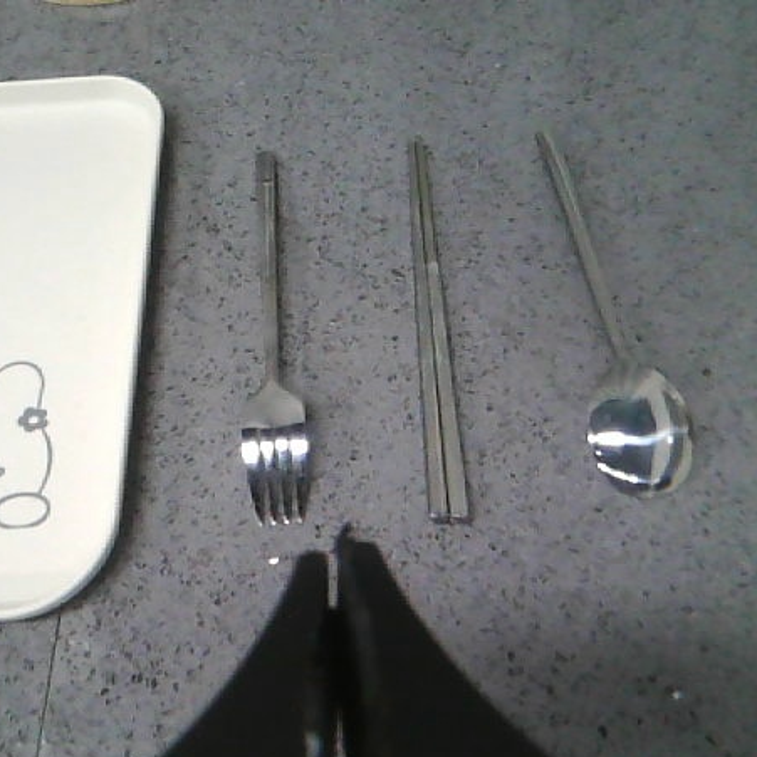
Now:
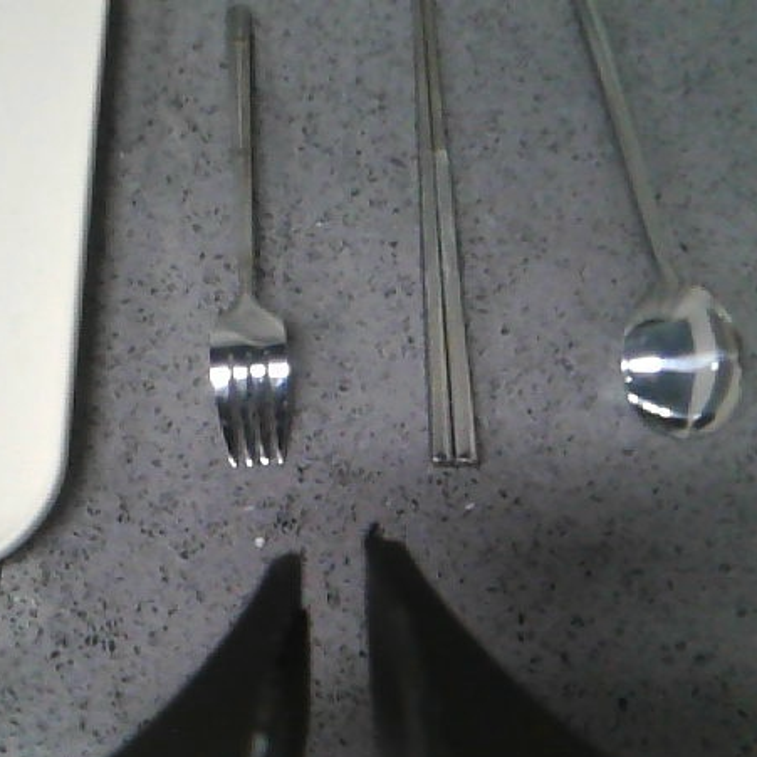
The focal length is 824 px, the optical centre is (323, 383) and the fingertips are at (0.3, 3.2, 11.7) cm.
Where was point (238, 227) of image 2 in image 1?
[265, 326]
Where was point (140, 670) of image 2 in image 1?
[178, 704]
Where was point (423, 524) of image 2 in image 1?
[424, 574]
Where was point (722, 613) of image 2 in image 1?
[687, 648]
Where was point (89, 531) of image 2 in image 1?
[136, 582]
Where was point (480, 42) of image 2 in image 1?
[464, 177]
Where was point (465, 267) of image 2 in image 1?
[455, 356]
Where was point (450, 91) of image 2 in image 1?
[440, 216]
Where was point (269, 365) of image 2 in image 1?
[291, 439]
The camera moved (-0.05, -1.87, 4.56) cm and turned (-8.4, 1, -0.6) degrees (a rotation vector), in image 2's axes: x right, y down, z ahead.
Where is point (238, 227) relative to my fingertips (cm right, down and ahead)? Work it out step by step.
Same point in image 1: (265, 326)
Lens distortion: small
Corrected for the turn = (265, 326) rotated by (8.4, -1, 0.6) degrees = (250, 202)
Shift in y = 202 - 227 = -25 px
Pixels from centre = 202 - 383 = -181 px
Depth = (focal length * move down - pixels from centre * move ahead) / shift = (824 * (-1.87) - (-181) * 4.56) / (-25) = (-1540.88 - (-825.36)) / (-25) = -715.52 / (-25) = 28.6 cm
Right of the camera = (x - centre x) * depth / focal length = (238 - 323) * 28.6 / 824 = -3.0 cm
Down from the camera = (y - centre y) * depth / focal length = (227 - 383) * 28.6 / 824 = -5.4 cm
Offset = (right, down, depth) - fingertips = (-3.0, -5.4, 28.6) - (0.3, 3.2, 11.7) = (-3.3, -8.6, 16.9) cm
Between the fingers? no
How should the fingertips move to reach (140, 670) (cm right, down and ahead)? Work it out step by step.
Same point in image 1: (178, 704)
Lens distortion: small
Corrected for the turn = (178, 704) rotated by (8.4, -1, 0.6) degrees = (167, 571)
Shift in y = 571 - 670 = -99 px
Pixels from centre = 571 - 383 = 188 px
Depth = (focal length * move down - pixels from centre * move ahead) / shift = (824 * (-1.87) - 188 * 4.56) / (-99) = (-1540.88 - 857.28) / (-99) = -2398.16 / (-99) = 24.2 cm
Right of the camera = (x - centre x) * depth / focal length = (140 - 323) * 24.2 / 824 = -5.4 cm
Down from the camera = (y - centre y) * depth / focal length = (670 - 383) * 24.2 / 824 = 8.4 cm
Offset = (right, down, depth) - fingertips = (-5.4, 8.4, 24.2) - (0.3, 3.2, 11.7) = (-5.7, 5.2, 12.5) cm
Between the fingers? no
